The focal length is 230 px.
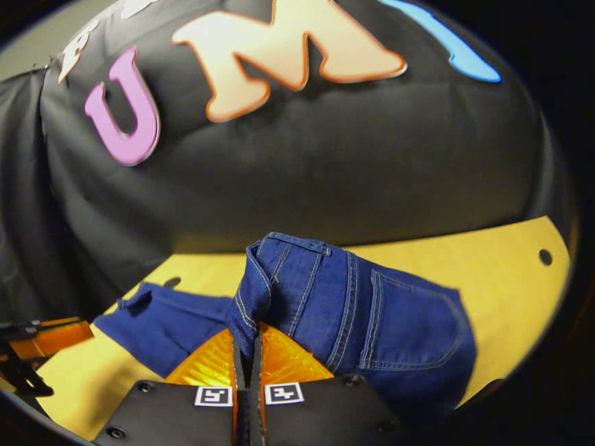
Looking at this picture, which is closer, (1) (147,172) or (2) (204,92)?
(2) (204,92)

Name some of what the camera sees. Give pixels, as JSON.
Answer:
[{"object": "waist", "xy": [280, 277]}]

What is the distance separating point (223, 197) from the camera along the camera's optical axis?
468mm

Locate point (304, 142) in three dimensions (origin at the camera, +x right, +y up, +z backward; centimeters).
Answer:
(1.8, 16.8, -38.1)

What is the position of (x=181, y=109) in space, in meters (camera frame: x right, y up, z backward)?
(-0.226, 0.277, -0.354)

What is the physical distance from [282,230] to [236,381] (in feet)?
1.418

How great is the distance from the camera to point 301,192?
43.7cm

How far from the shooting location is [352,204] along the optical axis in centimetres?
43.4

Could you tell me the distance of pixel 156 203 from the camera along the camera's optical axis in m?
0.491

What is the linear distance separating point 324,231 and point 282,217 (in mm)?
98

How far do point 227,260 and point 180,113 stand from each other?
1.300ft

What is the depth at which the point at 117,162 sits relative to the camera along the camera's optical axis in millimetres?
423

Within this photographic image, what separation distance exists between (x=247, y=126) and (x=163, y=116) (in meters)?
0.201

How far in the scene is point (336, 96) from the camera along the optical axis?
0.325 metres

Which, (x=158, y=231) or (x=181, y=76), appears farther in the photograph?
(x=158, y=231)

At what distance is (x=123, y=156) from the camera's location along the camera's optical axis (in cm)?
41.0

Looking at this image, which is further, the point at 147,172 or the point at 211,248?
the point at 211,248

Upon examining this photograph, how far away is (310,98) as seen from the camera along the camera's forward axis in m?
0.333
